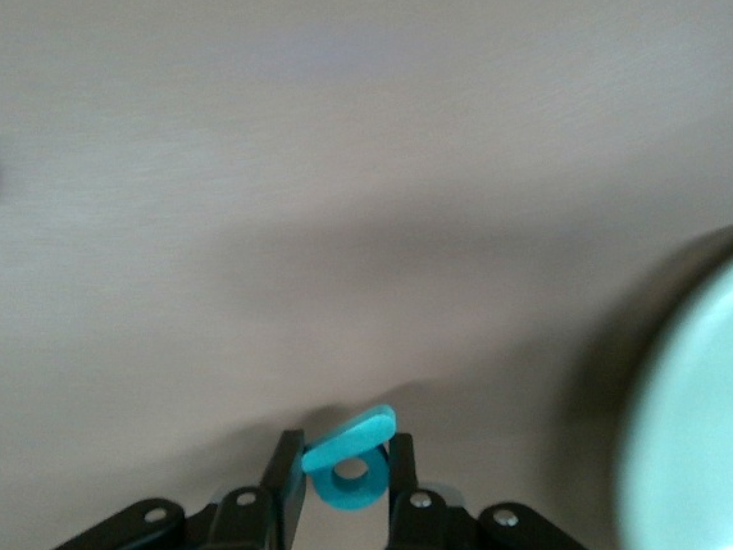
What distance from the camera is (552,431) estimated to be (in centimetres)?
18.8

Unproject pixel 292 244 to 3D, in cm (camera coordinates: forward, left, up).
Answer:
(17.2, 2.5, 1.1)

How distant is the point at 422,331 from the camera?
0.180 metres

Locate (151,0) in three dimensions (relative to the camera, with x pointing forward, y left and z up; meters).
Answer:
(0.159, 0.068, 0.087)

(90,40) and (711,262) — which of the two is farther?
(711,262)

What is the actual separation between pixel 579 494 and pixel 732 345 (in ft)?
0.267

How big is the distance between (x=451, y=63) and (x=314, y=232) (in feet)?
0.243

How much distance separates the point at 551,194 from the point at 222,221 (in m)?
0.116

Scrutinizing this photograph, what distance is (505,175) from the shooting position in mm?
175

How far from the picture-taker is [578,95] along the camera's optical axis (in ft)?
0.568

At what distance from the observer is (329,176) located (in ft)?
0.558

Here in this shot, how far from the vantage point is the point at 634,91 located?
0.573 ft

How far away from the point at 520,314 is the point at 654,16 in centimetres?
11.6

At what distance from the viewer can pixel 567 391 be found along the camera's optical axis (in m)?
0.186

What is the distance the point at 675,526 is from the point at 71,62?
0.896 feet

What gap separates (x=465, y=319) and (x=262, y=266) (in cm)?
7.5

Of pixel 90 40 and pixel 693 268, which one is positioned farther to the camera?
pixel 693 268

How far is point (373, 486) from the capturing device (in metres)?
0.151

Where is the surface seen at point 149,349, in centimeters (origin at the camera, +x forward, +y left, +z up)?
(17.2, 7.5, -2.6)

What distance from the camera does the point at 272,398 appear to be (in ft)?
0.585
